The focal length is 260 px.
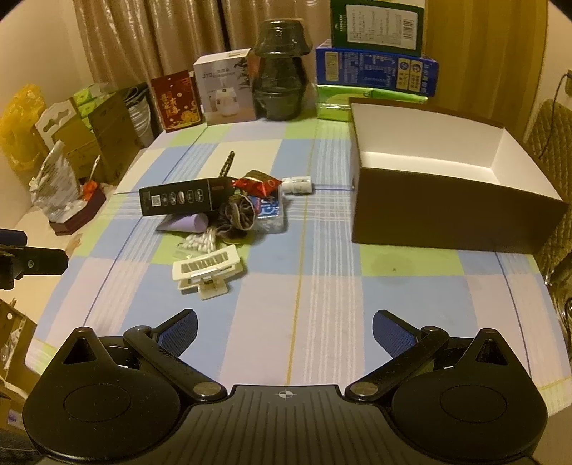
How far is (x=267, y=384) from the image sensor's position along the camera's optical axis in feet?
0.785

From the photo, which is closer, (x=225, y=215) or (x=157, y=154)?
(x=225, y=215)

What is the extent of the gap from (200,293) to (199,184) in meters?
0.139

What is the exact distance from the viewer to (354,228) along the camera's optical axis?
327 mm

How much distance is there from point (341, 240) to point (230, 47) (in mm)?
1480

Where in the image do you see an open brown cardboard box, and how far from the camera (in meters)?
(447,215), 0.280 meters

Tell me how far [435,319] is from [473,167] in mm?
380

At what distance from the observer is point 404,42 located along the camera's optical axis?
39.8 cm

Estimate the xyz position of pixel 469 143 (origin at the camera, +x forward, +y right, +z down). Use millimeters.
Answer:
(414, 371, -209)

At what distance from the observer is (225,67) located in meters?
0.507

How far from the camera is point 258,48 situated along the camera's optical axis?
1.530 ft

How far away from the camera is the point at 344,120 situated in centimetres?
58.1

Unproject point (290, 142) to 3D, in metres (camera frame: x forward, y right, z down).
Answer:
(0.535, 0.011, -0.223)

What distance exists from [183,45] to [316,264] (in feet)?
5.268

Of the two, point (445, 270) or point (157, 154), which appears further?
point (157, 154)

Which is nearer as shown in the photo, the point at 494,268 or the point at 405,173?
the point at 405,173

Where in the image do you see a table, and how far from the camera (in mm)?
[322, 286], 309 mm

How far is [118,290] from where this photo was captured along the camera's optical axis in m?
0.325

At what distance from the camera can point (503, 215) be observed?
258mm

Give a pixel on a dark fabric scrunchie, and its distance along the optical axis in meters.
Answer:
(240, 211), 0.341 meters
